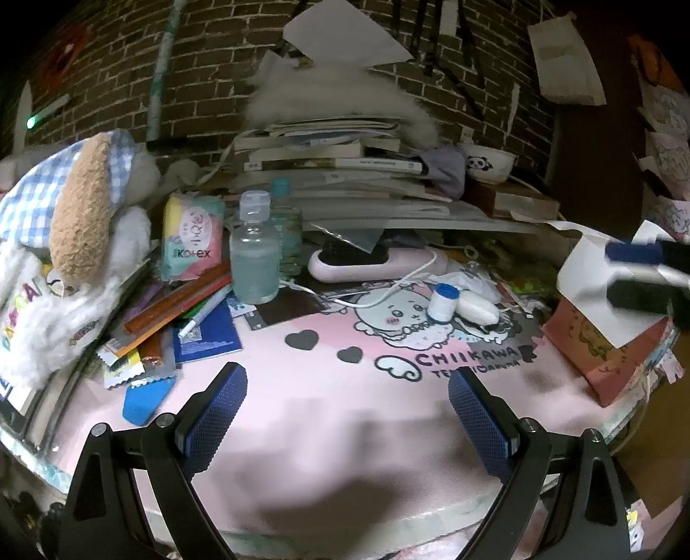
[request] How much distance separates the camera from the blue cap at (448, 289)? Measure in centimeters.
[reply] ~26.1 centimetres
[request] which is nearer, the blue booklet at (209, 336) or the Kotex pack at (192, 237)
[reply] The blue booklet
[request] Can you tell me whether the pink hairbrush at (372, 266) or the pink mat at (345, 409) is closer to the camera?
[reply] The pink mat
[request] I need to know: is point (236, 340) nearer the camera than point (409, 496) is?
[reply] No
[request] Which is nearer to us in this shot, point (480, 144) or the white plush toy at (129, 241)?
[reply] The white plush toy at (129, 241)
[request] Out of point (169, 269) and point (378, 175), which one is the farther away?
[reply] Point (378, 175)
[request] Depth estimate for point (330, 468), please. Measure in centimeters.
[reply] ~12.9 centimetres
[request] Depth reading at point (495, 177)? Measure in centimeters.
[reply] ~35.8 centimetres
